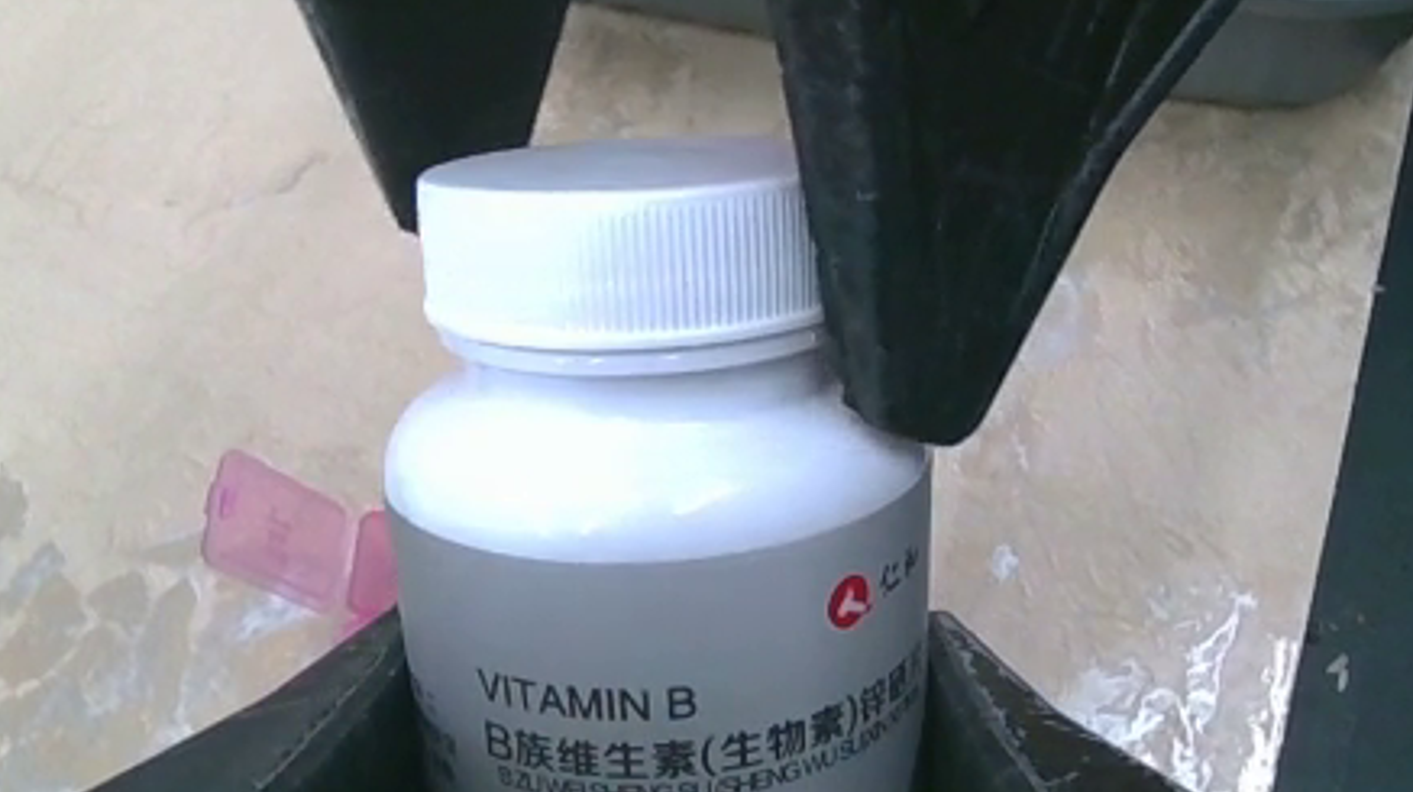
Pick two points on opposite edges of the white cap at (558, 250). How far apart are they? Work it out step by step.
True size ~ 3.2 cm
Edge pixels: (425, 260), (805, 233)
Size in pixels = sqrt((805 - 425)**2 + (260 - 233)**2) = 381 px
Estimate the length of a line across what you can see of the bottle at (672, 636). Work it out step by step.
True size ~ 4.7 cm
Edge pixels: (408, 657), (927, 617)
Size in pixels = sqrt((927 - 408)**2 + (657 - 617)**2) = 521 px
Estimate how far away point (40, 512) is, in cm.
34.1
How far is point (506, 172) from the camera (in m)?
0.108
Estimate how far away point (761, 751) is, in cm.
10.4
